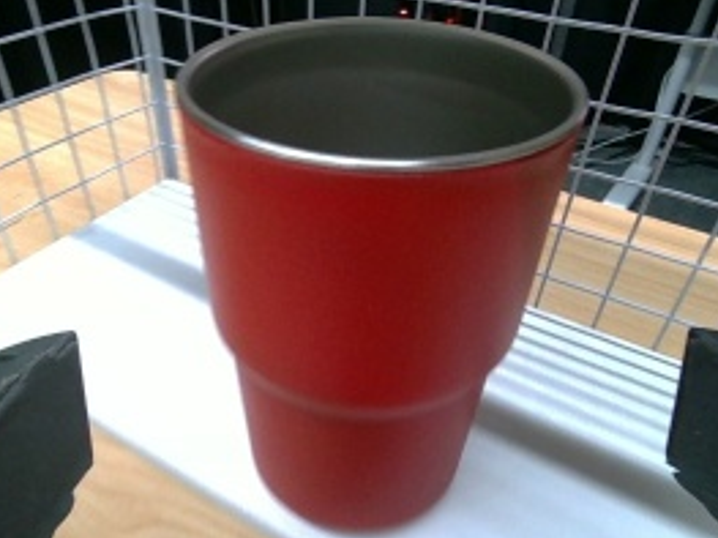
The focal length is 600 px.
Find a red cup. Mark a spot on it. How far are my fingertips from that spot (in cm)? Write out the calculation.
Where the fingertips would meet: pixel (370, 337), depth ≈ 11.2 cm
Red cup: pixel (389, 269), depth ≈ 10.9 cm
Forward = object depth - fingertip depth = 10.9 - 11.2 = -0.3 cm
Right of the fingertips ≈ 0.3 cm
Down from the fingertips ≈ -1.3 cm
Total distance = sqrt(forward^2 + right^2 + down^2) = sqrt((-0.3)^2 + 0.3^2 + (-1.3)^2) = 1.4 cm
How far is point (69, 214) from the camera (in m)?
0.360
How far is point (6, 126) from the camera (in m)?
0.459
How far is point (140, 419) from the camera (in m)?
0.222
